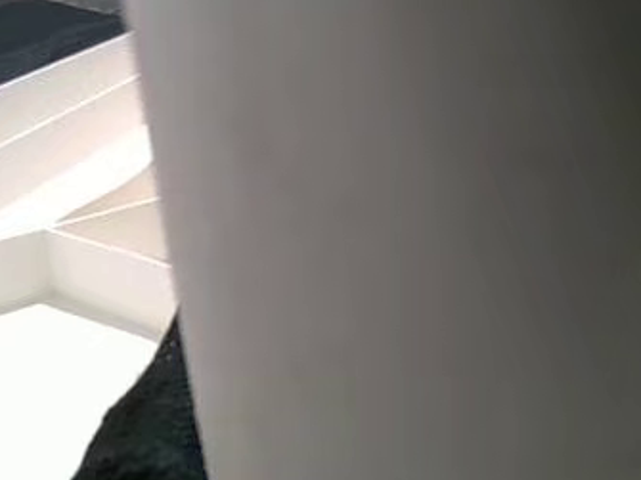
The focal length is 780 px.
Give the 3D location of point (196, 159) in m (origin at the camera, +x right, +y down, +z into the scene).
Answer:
(-0.009, -0.006, 0.055)

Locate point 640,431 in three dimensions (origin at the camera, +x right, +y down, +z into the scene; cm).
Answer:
(2.2, 1.3, 5.4)

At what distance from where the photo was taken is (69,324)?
280 mm

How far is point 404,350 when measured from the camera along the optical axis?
5.4cm

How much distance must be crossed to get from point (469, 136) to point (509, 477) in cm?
2.6

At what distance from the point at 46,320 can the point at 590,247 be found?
260mm

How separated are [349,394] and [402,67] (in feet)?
0.079

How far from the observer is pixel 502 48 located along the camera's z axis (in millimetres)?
44

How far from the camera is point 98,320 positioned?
28.4 cm

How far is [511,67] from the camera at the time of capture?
4.4 centimetres

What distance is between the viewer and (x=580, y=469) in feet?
0.184

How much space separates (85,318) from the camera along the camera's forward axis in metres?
0.284

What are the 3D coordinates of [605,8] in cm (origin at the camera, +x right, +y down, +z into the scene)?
(1.6, -1.3, 4.2)

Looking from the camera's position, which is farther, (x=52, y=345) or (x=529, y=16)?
(x=52, y=345)

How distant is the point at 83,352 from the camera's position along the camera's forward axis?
0.267m

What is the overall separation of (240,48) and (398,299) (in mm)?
19

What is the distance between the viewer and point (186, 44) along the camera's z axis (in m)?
0.051

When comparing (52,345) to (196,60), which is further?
(52,345)

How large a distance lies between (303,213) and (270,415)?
0.018 metres
